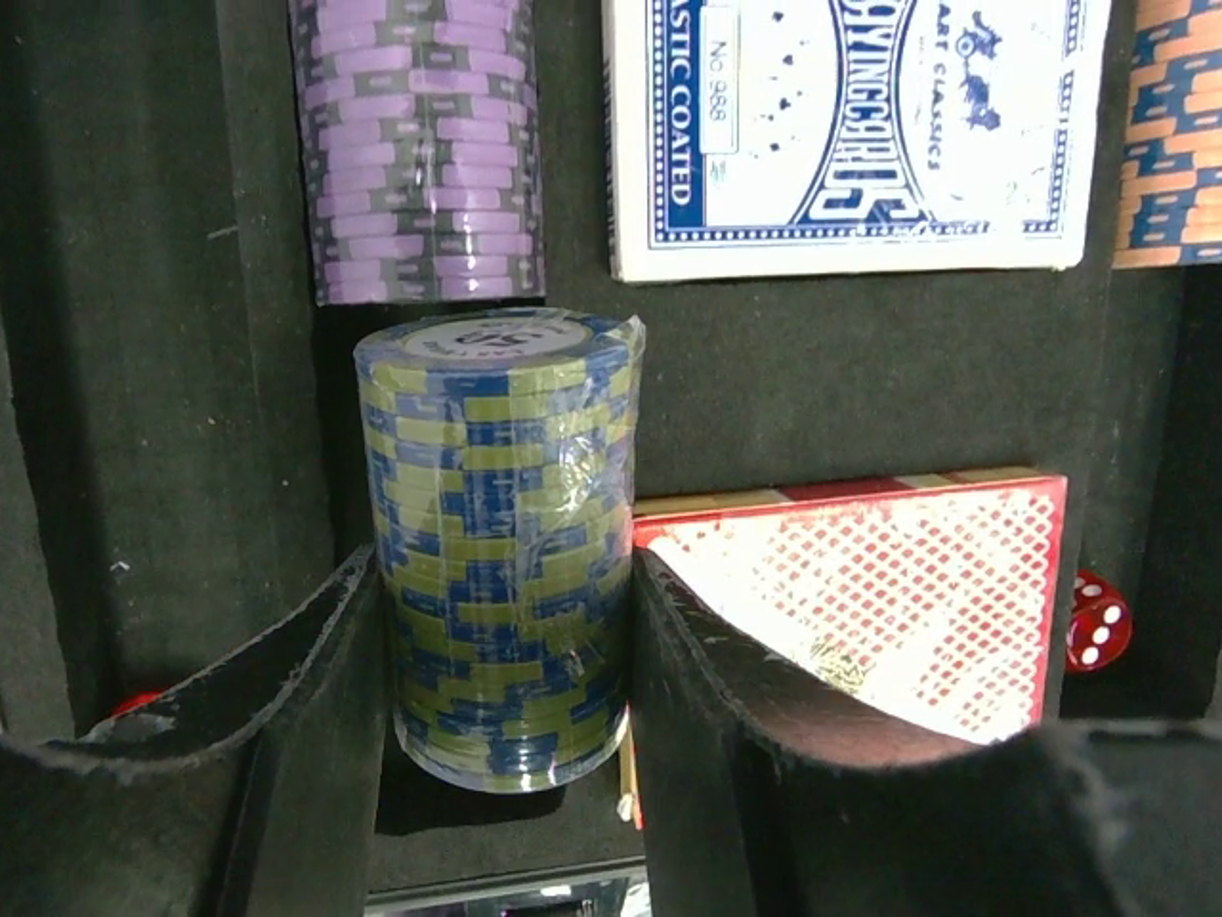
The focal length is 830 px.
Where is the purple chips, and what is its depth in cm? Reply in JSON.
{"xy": [417, 155], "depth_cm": 12.3}
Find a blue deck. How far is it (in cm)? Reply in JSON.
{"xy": [846, 134], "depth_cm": 14.2}
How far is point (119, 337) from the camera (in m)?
0.159
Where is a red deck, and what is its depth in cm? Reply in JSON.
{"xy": [884, 593], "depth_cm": 16.1}
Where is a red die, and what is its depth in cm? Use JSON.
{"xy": [1095, 621], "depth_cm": 18.7}
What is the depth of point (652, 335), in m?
0.151
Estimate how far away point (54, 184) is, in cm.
15.1
